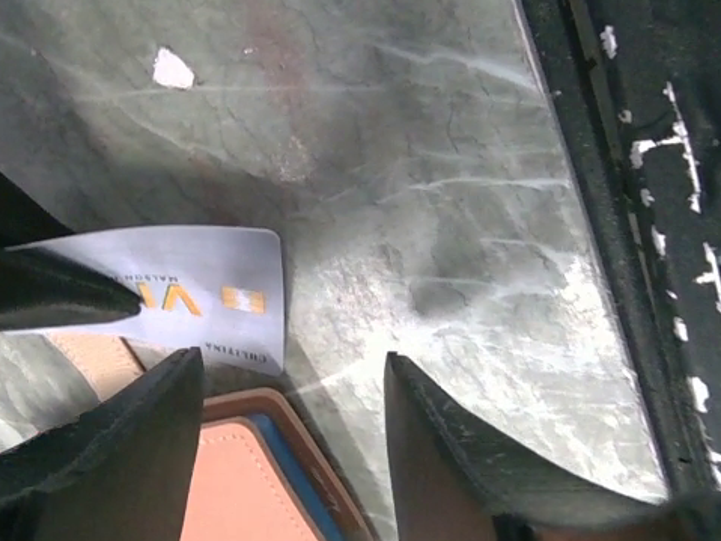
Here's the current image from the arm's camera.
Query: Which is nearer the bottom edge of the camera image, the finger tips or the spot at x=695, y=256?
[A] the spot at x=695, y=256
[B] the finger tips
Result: [B] the finger tips
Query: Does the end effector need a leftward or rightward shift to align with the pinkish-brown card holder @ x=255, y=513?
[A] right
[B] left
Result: [B] left
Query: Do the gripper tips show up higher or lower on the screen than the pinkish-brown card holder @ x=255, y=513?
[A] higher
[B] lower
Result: [A] higher
